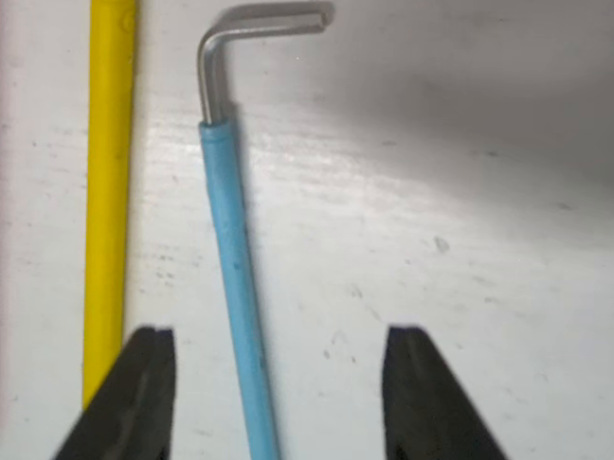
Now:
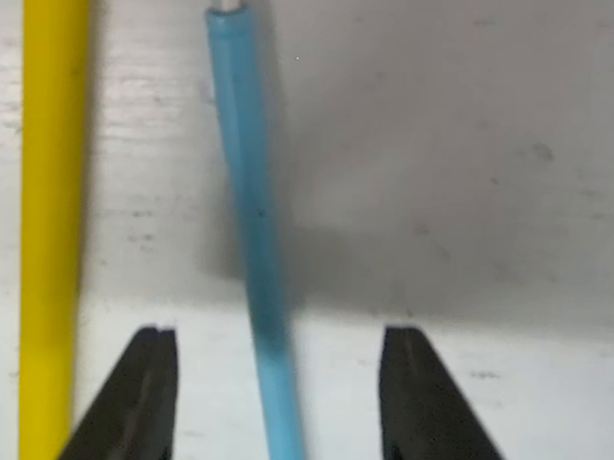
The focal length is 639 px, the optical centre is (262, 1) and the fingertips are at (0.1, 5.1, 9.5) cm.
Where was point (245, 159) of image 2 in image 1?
[228, 224]
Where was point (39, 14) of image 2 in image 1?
[100, 115]
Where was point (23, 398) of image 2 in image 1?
[85, 383]
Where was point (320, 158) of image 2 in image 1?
[281, 231]
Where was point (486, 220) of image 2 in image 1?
[404, 291]
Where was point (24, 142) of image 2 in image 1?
[88, 197]
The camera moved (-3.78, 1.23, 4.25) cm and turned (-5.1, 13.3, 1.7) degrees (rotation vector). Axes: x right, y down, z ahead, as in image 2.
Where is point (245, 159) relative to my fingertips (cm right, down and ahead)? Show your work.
Match in image 1: (228, 224)
Lens distortion: small
Without the rotation = (228, 224) rotated by (5.1, -13.3, -1.7) degrees = (84, 172)
Parallax in x = 84 - 245 = -161 px
Pixels from centre = 84 - 262 = -178 px
Depth = (focal length * move right - pixels from centre * move ahead) / parallax = (639 * (-3.78) - (-178) * 4.25) / (-161) = (-2415.42 - (-756.5)) / (-161) = -1658.92 / (-161) = 10.3 cm
Right of the camera = (x - centre x) * depth / focal length = (245 - 262) * 10.3 / 639 = -0.3 cm
Down from the camera = (y - centre y) * depth / focal length = (159 - 1) * 10.3 / 639 = 2.5 cm
From the fingertips = (right, down, depth) - fingertips = (-0.3, 2.5, 10.3) - (0.1, 5.1, 9.5) = (-0.4, -2.6, 0.8) cm
Would closing now pinch that exact spot? no
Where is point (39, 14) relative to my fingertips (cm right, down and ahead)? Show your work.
Match in image 1: (100, 115)
Lens distortion: small
Without the rotation = (100, 115) rotated by (5.1, -13.3, -1.7) degrees = (-65, 72)
Parallax in x = -65 - 39 = -104 px
Pixels from centre = -65 - 262 = -327 px
Depth = (focal length * move right - pixels from centre * move ahead) / parallax = (639 * (-3.78) - (-327) * 4.25) / (-104) = (-2415.42 - (-1389.75)) / (-104) = -1025.67 / (-104) = 9.9 cm
Right of the camera = (x - centre x) * depth / focal length = (39 - 262) * 9.9 / 639 = -3.5 cm
Down from the camera = (y - centre y) * depth / focal length = (14 - 1) * 9.9 / 639 = 0.2 cm
From the fingertips = (right, down, depth) - fingertips = (-3.5, 0.2, 9.9) - (0.1, 5.1, 9.5) = (-3.6, -4.9, 0.4) cm
Would closing now pinch that exact spot? no
